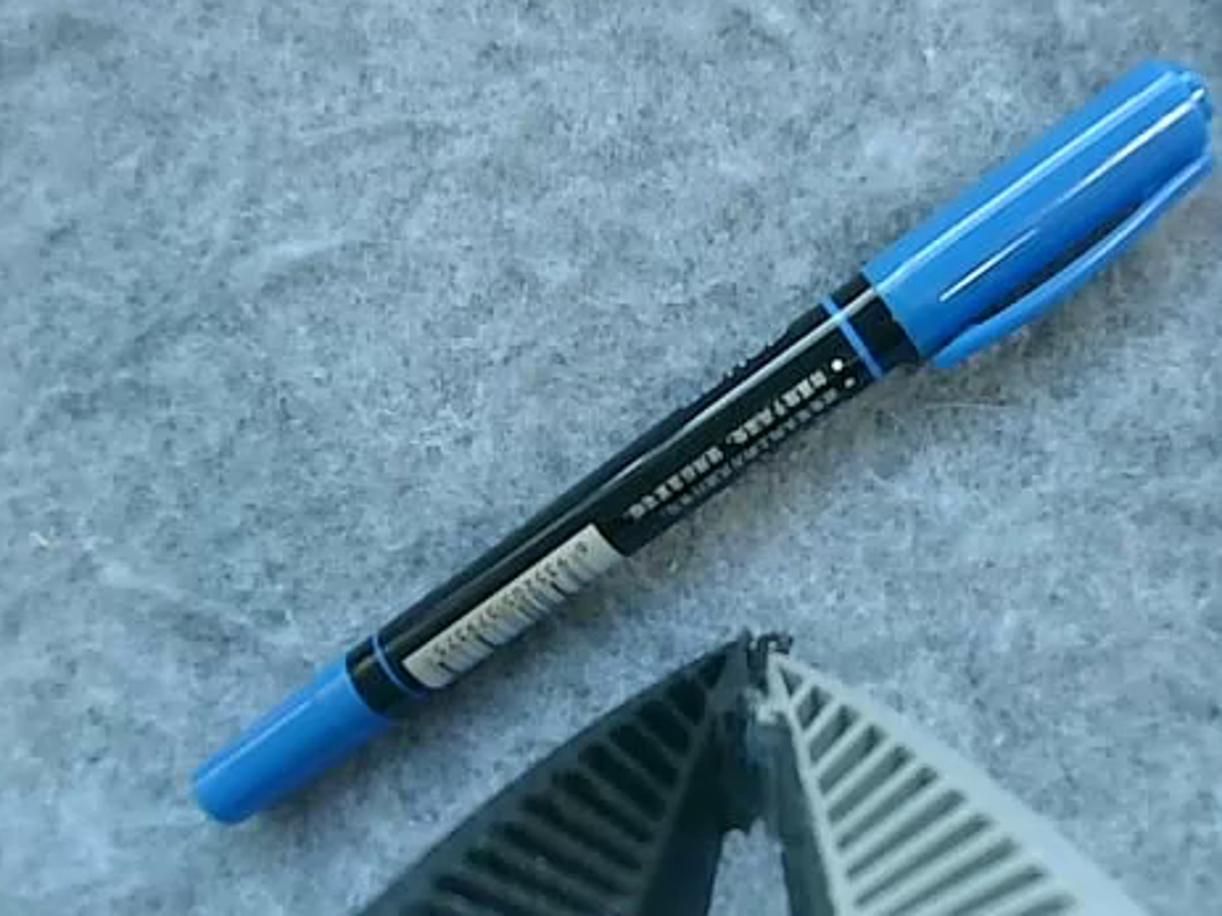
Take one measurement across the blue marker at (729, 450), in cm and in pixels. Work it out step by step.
True size ~ 13.7 cm
Endpoints: (221, 820), (1207, 103)
Size in pixels = sqrt((1207 - 221)**2 + (820 - 103)**2) = 1219 px
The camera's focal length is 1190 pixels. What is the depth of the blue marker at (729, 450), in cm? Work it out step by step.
Distance = focal length * true size / size in pixels = 1190 * 13.7 / 1219 = 13.4 cm
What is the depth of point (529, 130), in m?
0.150
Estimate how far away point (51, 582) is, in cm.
15.7
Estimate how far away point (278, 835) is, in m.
0.148
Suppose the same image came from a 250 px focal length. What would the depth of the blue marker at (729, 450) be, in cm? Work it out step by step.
Distance = focal length * true size / size in pixels = 250 * 13.7 / 1219 = 2.8 cm
